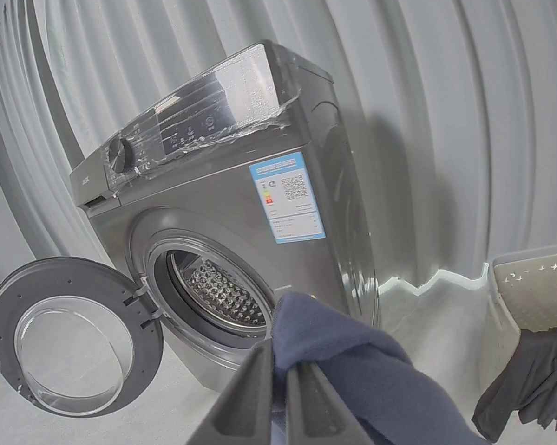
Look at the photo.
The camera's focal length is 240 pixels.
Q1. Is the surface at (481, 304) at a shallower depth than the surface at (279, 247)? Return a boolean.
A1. false

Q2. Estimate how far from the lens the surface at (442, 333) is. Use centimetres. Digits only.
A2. 69.1

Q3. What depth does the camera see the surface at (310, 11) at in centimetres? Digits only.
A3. 60.5

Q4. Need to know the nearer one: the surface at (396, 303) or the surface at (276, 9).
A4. surface at (276, 9)

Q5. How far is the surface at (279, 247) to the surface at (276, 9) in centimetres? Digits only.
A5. 79.7

